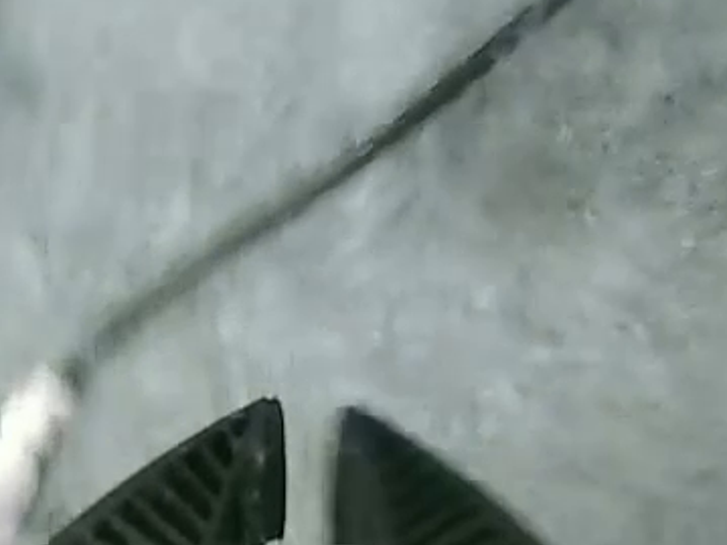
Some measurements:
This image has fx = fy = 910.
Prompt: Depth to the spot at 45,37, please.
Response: It's 17.0 cm away.

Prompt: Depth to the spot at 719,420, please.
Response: It's 19.0 cm away.

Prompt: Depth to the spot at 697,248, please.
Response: It's 18.0 cm away.

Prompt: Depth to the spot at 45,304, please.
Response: It's 18.4 cm away.

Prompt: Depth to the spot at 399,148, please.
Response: It's 17.4 cm away.

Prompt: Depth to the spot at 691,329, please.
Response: It's 18.5 cm away.

